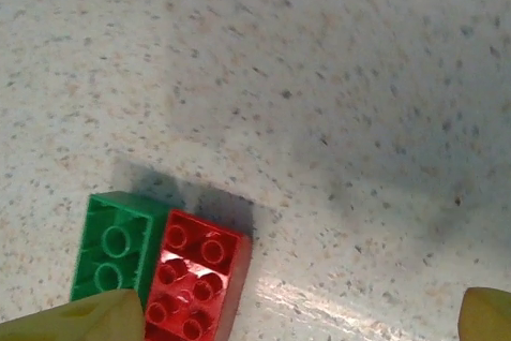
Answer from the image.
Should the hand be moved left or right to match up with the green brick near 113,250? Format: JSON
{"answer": "left"}
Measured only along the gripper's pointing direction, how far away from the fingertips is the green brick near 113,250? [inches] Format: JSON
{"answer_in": 3}
